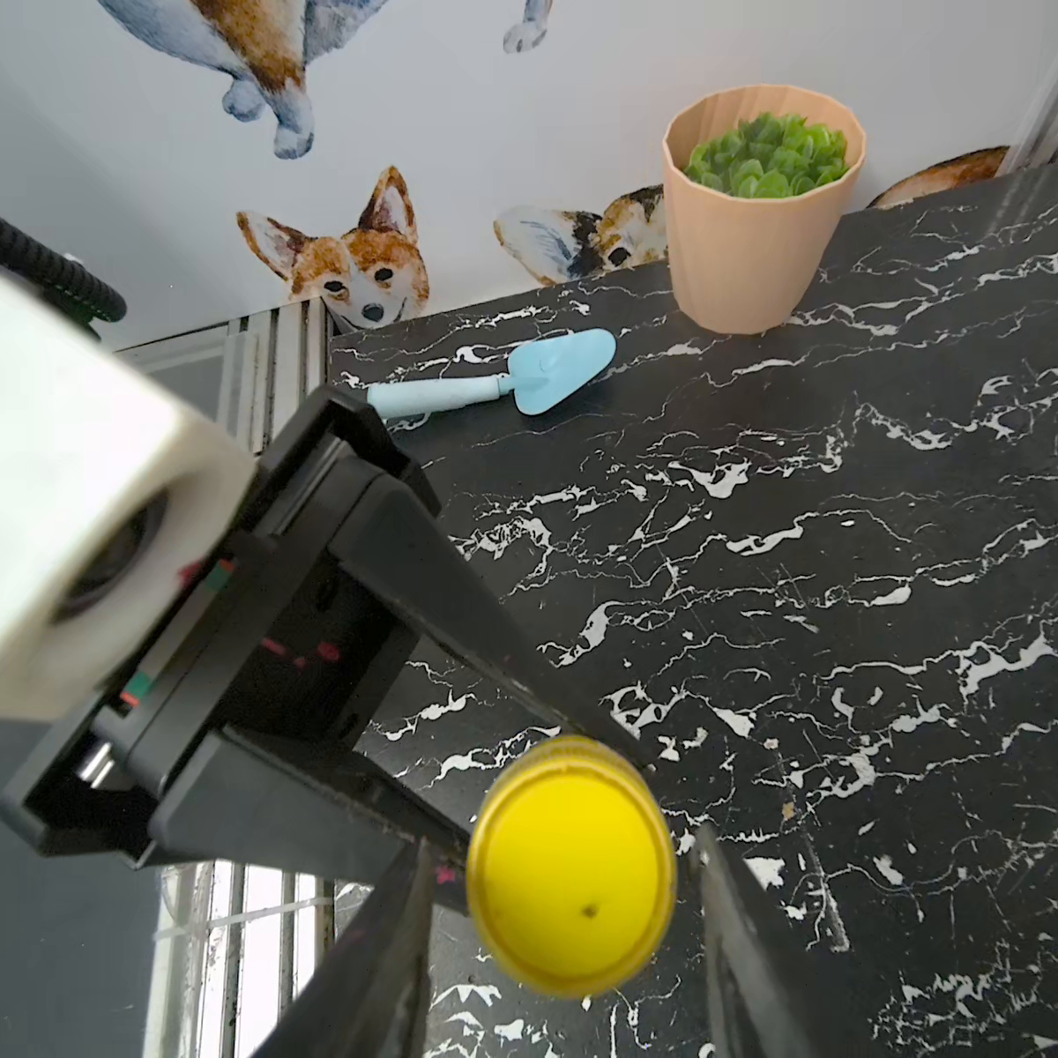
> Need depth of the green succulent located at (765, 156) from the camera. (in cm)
Approximately 39.5 centimetres.
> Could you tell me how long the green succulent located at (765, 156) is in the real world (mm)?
Approximately 104 millimetres.
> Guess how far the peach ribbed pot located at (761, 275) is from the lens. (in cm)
Approximately 42.3 centimetres.
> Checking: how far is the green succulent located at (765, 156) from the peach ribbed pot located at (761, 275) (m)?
Approximately 0.069 metres.
